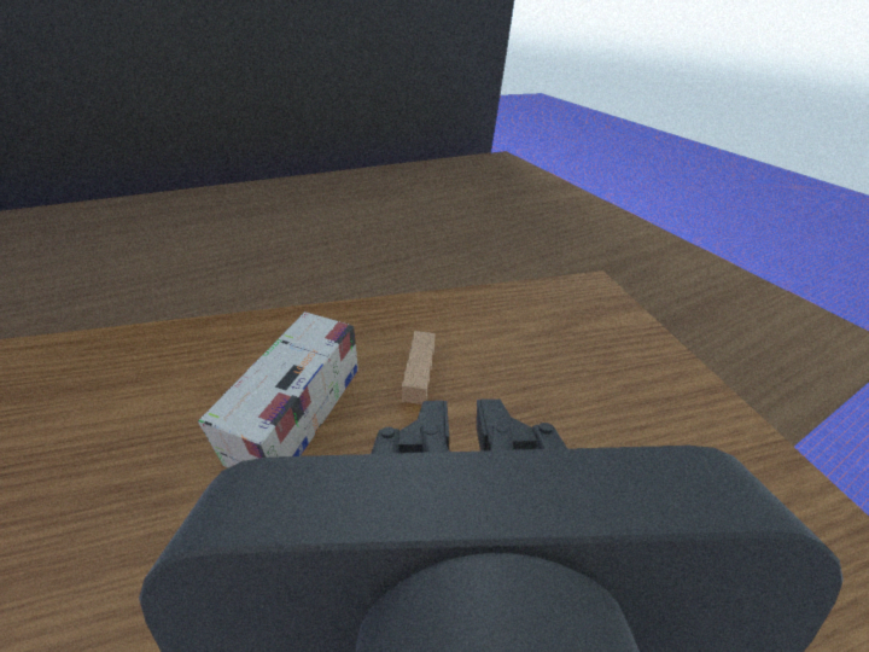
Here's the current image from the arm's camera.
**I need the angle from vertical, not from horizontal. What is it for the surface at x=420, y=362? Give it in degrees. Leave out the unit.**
90

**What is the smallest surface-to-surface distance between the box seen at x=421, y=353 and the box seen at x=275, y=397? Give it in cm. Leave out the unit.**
3.9

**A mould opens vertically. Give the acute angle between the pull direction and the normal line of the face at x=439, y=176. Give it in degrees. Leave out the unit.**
0

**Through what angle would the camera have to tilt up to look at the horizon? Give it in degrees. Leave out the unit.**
41

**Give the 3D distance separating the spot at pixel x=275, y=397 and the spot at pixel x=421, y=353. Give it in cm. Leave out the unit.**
11.4

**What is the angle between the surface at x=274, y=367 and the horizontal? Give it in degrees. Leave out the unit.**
0

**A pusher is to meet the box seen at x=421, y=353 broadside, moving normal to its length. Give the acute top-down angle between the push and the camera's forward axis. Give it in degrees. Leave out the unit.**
84

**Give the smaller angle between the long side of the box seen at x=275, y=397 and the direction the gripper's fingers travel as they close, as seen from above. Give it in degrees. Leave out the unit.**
70

